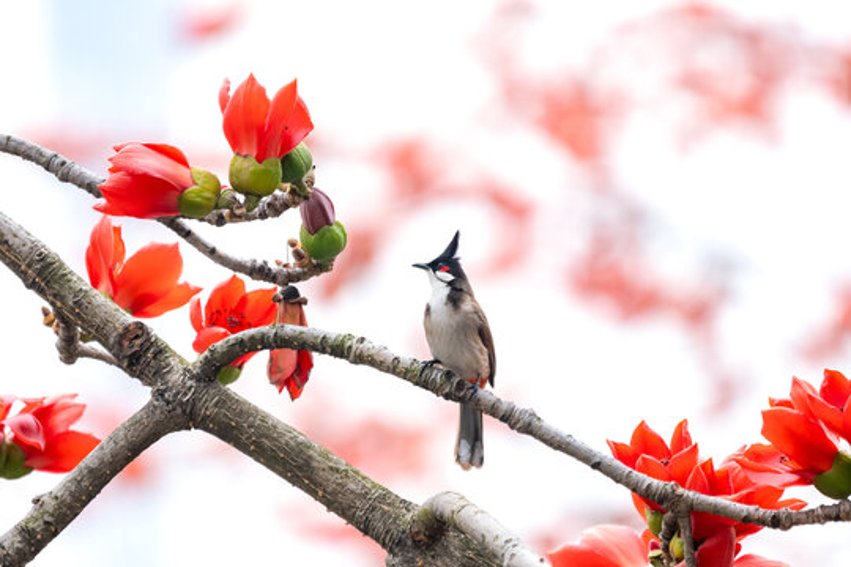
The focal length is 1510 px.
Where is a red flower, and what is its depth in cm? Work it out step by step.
Position in the image: (136, 273)
Edge pixels: (89, 246), (186, 301)
Size in the image = √((186 − 89)² + (301 − 246)²) = 112 px
Physical size ≈ 9.0 cm
Distance from the camera = focal length × physical size / size in the image = 1510 × 9.0 / 112 = 121.3 cm
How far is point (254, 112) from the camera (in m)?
1.065
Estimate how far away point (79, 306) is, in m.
1.149
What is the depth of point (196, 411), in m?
1.091
